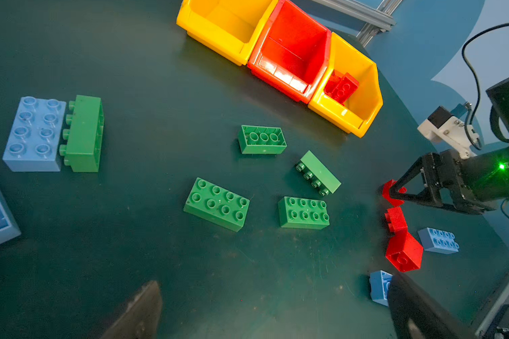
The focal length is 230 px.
Input: Which direction would be a mistaken instruction for sliding from the blue brick near (36, 130) over to the green brick near (217, 205) in this image, left or right?
Output: Left
Input: Suppose the frame gets spun around a half turn. Would the green brick near (217, 205) then be to the left or right of the blue brick near (36, 130)?
Output: Left
